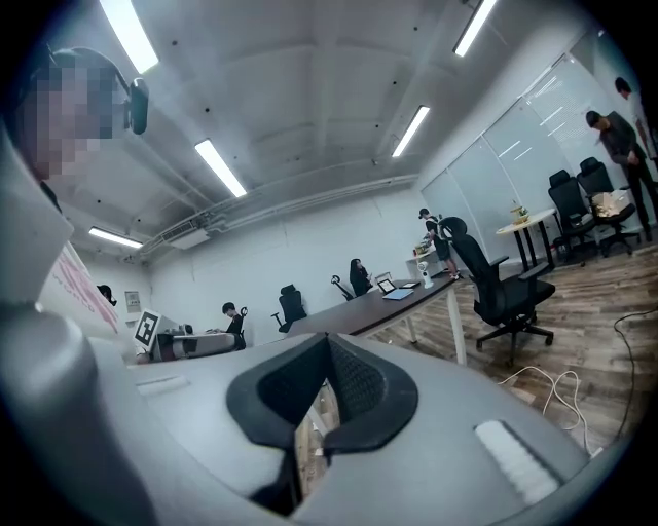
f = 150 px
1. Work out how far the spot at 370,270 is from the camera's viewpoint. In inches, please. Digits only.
140.9
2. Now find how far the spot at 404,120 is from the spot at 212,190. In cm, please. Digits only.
443.5
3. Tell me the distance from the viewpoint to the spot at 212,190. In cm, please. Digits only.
272.4
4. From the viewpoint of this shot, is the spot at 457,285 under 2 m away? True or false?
false
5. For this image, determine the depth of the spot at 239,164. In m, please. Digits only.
2.604
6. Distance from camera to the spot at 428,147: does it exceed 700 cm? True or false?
false
